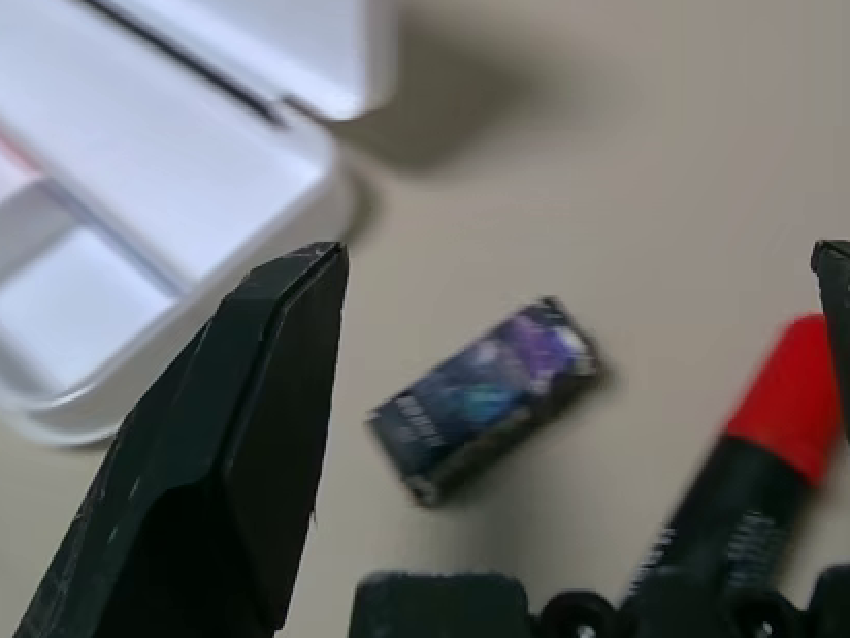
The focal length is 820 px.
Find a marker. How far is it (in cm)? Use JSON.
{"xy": [725, 535], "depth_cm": 12.1}
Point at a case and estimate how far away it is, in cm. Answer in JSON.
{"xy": [110, 60], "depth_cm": 22.2}
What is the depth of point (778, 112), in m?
0.198
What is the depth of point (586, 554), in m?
0.136
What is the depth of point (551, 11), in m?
0.229
